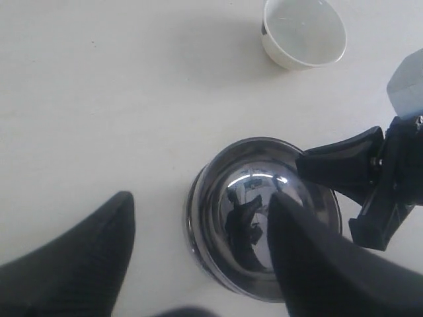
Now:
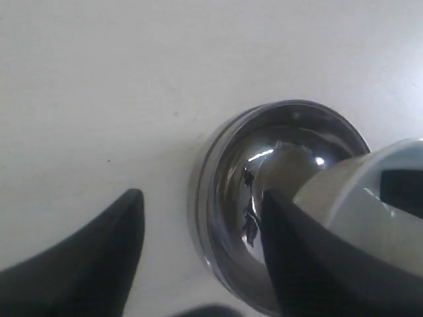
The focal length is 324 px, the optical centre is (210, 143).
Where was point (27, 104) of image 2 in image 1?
[75, 170]
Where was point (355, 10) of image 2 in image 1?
[303, 80]
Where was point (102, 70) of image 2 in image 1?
[122, 143]
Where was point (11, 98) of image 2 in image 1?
[65, 167]
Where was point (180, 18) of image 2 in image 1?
[173, 103]
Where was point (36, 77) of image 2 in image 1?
[80, 152]
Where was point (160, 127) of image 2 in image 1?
[164, 177]
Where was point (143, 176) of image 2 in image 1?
[153, 212]
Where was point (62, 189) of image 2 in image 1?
hidden
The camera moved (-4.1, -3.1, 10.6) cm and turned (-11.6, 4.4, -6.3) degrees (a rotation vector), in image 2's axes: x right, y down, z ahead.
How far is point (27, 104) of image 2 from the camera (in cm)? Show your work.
Match in image 1: (75, 170)
Lens distortion: small
Without the rotation = (75, 170) rotated by (11.6, -4.4, 6.3) degrees = (45, 87)
Parallax in x = 45 - 27 = 18 px
Pixels from centre = 45 - 210 = -165 px
Depth = (focal length * move right - pixels from centre * move ahead) / parallax = (324 * (-4.1) - (-165) * 10.6) / 18 = (-1328.4 - (-1749)) / 18 = 420.6 / 18 = 23.4 cm
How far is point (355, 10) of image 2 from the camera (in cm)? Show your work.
Match in image 1: (303, 80)
Lens distortion: small
Without the rotation = (303, 80) rotated by (11.6, -4.4, 6.3) degrees = (291, 20)
Parallax in x = 291 - 355 = -64 px
Pixels from centre = 291 - 210 = 81 px
Depth = (focal length * move right - pixels from centre * move ahead) / parallax = (324 * (-4.1) - 81 * 10.6) / (-64) = (-1328.4 - 858.6) / (-64) = -2187 / (-64) = 34.2 cm
